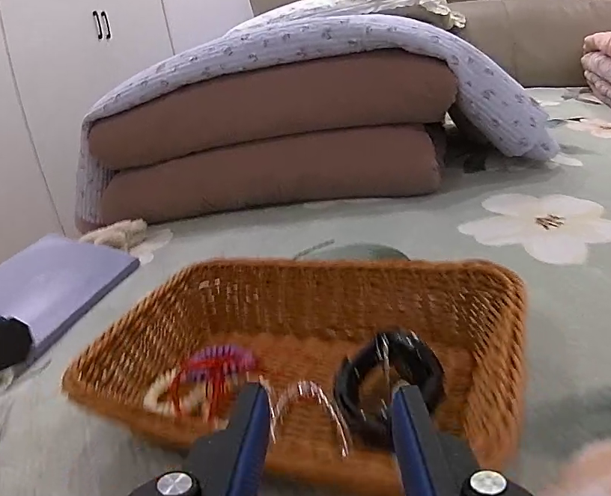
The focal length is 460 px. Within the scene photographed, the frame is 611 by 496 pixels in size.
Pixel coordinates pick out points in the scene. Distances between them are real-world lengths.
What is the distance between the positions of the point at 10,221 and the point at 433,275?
4.547ft

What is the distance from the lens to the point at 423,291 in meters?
0.326

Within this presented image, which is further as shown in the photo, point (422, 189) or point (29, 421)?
point (422, 189)

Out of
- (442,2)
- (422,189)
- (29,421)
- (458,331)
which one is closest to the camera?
(458,331)

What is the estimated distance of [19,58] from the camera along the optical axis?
1239 mm

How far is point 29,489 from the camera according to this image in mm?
268

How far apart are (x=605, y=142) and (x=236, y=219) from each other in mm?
714

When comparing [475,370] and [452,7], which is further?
[452,7]

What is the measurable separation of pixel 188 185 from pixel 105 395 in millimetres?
532

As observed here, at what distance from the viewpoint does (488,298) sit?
296mm

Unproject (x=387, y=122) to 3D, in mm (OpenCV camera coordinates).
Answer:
(119, -187, 658)

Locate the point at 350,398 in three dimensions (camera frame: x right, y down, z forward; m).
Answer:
(0.025, 0.085, 0.251)

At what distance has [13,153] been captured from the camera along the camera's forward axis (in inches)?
49.28

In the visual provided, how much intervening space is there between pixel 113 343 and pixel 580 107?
1.293 meters

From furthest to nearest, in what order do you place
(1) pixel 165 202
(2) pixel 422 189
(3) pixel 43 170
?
(3) pixel 43 170
(1) pixel 165 202
(2) pixel 422 189

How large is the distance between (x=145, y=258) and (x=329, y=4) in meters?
0.894

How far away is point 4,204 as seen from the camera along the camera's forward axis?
48.07 inches

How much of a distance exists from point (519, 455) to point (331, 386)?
0.135 metres

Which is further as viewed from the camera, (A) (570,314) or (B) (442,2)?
(B) (442,2)

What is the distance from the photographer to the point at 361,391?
27.1 cm

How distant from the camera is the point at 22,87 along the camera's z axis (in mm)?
1269

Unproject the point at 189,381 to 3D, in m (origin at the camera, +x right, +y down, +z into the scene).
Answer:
(-0.082, 0.093, 0.308)

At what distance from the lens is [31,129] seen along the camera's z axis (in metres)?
1.319
